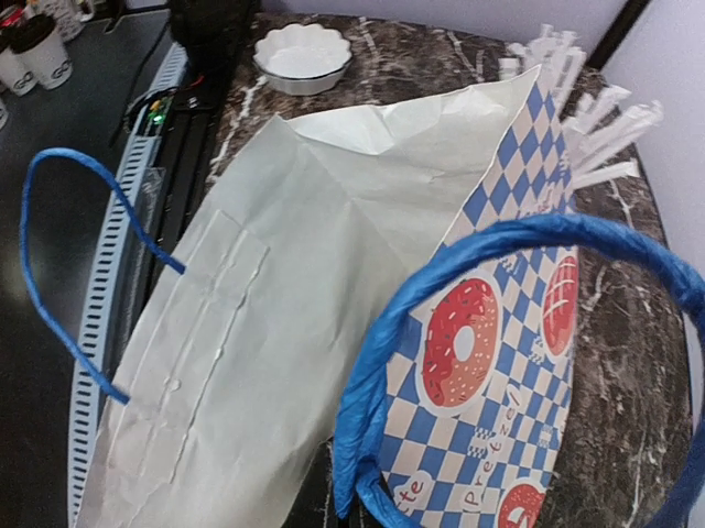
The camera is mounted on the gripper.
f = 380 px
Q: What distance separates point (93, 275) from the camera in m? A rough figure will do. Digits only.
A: 0.38
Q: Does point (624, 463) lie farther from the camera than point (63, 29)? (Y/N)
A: N.
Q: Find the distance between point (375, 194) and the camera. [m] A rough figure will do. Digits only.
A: 0.22
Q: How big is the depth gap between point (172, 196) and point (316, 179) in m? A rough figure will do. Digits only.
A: 0.22
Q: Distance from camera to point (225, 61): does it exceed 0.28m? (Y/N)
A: Y.
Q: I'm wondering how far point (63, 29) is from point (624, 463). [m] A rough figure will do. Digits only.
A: 1.15
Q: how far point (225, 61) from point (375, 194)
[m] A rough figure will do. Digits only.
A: 0.41
